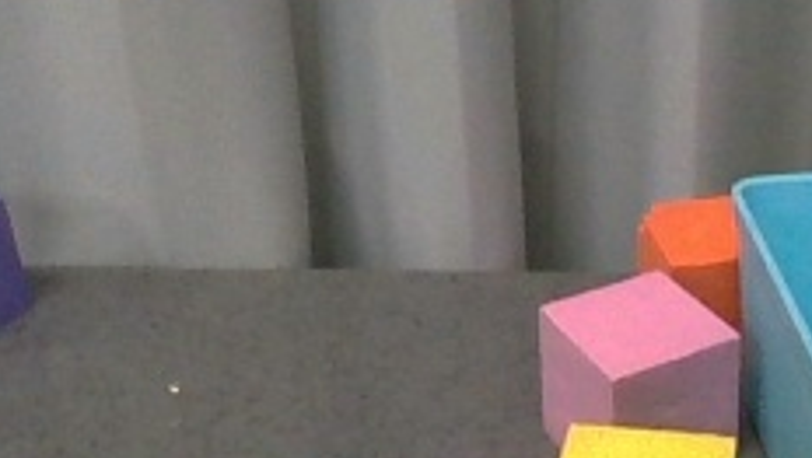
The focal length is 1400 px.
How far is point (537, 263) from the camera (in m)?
0.770
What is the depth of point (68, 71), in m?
0.687
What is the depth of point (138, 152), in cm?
70.1
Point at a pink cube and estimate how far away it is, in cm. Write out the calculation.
Position in the image: (642, 354)
Edges: (540, 359), (739, 351)
Size in pixels = sqrt((739 - 540)^2 + (359 - 351)^2) = 199 px
True size ≈ 8.0 cm
Depth = focal length * true size / size in pixels = 1400 * 8.0 / 199 = 56.3 cm
